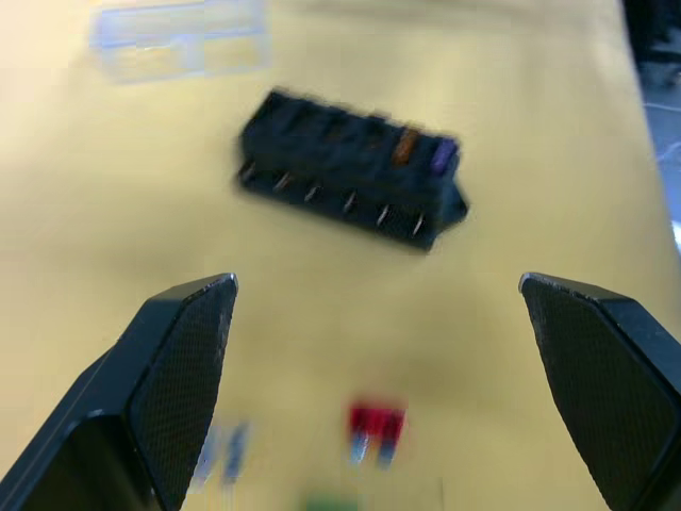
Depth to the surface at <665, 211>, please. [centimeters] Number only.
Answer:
19.0
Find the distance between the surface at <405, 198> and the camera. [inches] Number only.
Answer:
6.4
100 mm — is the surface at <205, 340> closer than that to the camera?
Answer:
Yes.
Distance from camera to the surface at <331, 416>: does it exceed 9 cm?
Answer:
Yes.
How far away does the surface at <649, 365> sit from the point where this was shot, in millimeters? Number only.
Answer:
61
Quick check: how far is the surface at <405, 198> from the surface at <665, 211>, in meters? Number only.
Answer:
0.127
